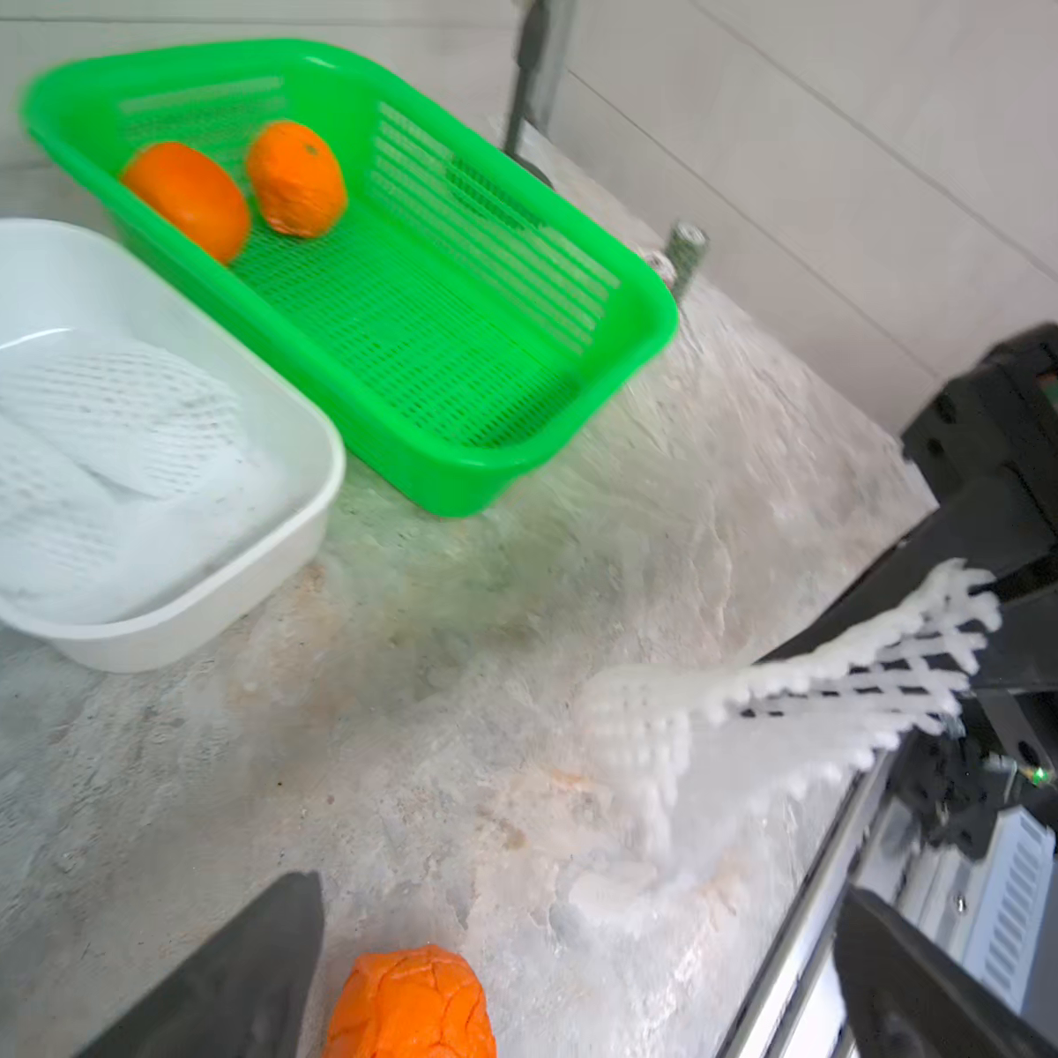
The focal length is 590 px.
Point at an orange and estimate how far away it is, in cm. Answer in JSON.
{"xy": [412, 1001], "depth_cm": 21.1}
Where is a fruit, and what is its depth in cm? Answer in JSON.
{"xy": [182, 185], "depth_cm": 37.5}
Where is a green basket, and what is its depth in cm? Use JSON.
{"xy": [465, 317], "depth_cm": 48.8}
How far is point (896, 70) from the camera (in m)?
0.545
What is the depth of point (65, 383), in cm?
31.0
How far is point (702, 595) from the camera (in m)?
0.428
